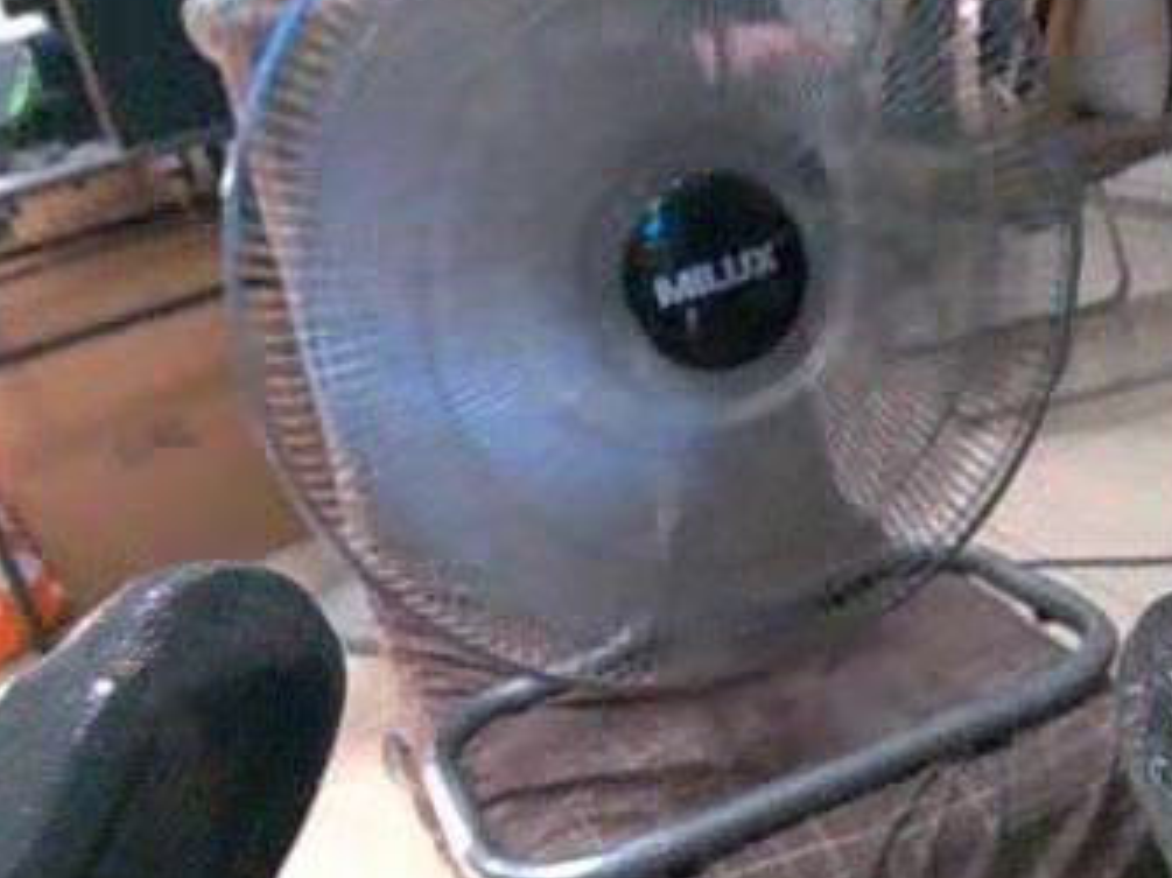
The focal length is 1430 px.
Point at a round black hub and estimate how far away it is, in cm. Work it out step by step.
Location: (711, 278)
Edges: (673, 185), (757, 354)
Size in pixels = √((757 - 673)² + (354 - 185)²) = 189 px
True size ≈ 9.2 cm
Depth = focal length × true size / size in pixels = 1430 × 9.2 / 189 = 69.6 cm
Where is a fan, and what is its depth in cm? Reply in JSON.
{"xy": [655, 229], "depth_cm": 68.8}
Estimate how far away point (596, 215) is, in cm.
68.4
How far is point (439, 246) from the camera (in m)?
0.67
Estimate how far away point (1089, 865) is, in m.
0.79
